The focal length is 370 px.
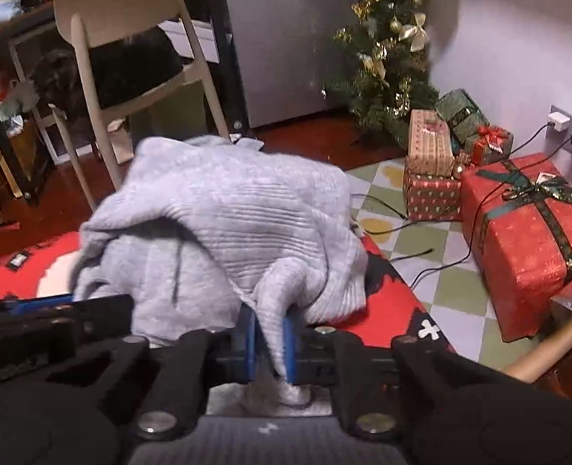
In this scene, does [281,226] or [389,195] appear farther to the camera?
[389,195]

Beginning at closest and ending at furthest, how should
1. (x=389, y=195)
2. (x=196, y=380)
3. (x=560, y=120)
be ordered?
(x=196, y=380)
(x=560, y=120)
(x=389, y=195)

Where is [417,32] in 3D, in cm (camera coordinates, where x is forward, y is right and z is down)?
(91.3, 38.1, -56.3)

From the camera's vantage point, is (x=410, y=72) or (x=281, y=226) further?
(x=410, y=72)

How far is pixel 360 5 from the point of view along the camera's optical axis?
0.94 m

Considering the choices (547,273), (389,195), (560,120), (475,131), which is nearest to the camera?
(547,273)

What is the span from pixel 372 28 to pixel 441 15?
0.22m

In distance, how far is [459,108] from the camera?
84.4 cm

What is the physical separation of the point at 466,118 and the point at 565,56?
31.7 centimetres

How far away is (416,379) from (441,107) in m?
0.99

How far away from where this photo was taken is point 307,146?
1255 mm

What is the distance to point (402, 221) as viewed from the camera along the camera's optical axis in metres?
0.91

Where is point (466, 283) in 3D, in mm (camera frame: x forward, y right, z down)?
(733, 386, 109)

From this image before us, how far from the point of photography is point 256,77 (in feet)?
3.96

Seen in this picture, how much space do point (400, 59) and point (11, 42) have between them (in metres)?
1.47

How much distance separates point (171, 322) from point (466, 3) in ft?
3.40

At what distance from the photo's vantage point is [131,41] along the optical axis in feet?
2.22

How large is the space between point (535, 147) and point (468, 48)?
332 millimetres

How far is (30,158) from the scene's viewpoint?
1365 mm

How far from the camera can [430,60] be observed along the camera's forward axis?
1.02 metres

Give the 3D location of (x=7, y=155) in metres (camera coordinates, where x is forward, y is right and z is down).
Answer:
(1.158, -1.094, -0.301)

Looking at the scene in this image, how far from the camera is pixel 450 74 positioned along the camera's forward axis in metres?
0.97

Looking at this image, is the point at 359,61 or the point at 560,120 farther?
the point at 359,61
